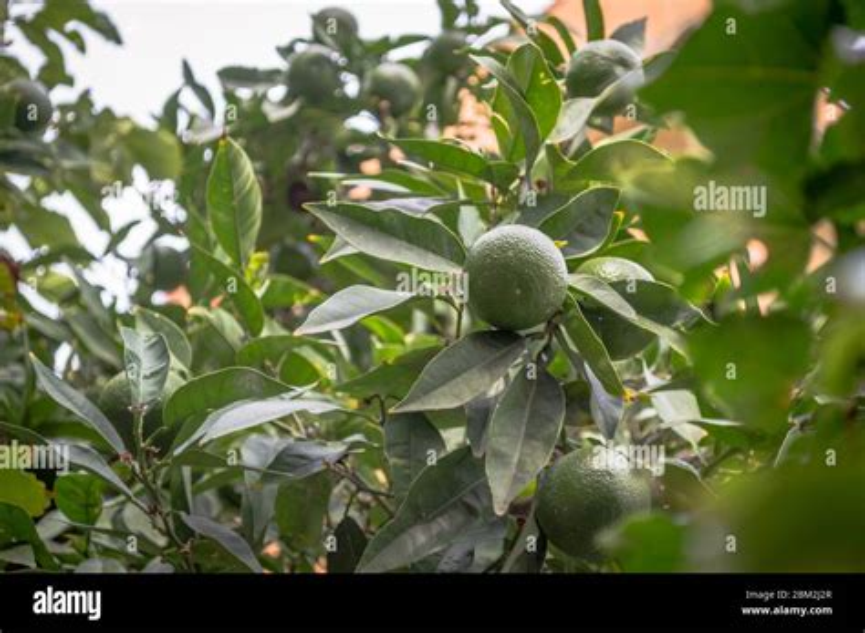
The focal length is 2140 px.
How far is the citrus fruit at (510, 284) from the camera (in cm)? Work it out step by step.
Opposite edges: (516, 224), (516, 331)
Real span ~ 5.1 cm
Span in the image = 331 - 224 = 107 px
Distance = focal length * real span / span in the image = 2140 * 5.1 / 107 = 102.0 cm
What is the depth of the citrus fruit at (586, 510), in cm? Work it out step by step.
Opposite edges: (545, 536), (628, 459)
Real span ~ 5.4 cm
Span in the image = sqrt((628 - 545)**2 + (536 - 459)**2) = 113 px
Distance = focal length * real span / span in the image = 2140 * 5.4 / 113 = 102.3 cm
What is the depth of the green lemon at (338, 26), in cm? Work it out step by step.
Opposite edges: (313, 25), (358, 25)
Real span ~ 3.3 cm
Span in the image = 358 - 313 = 45 px
Distance = focal length * real span / span in the image = 2140 * 3.3 / 45 = 156.9 cm
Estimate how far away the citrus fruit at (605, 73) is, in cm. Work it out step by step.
Opposite edges: (565, 78), (642, 78)
Real span ~ 4.3 cm
Span in the image = 642 - 565 = 77 px
Distance = focal length * real span / span in the image = 2140 * 4.3 / 77 = 119.5 cm
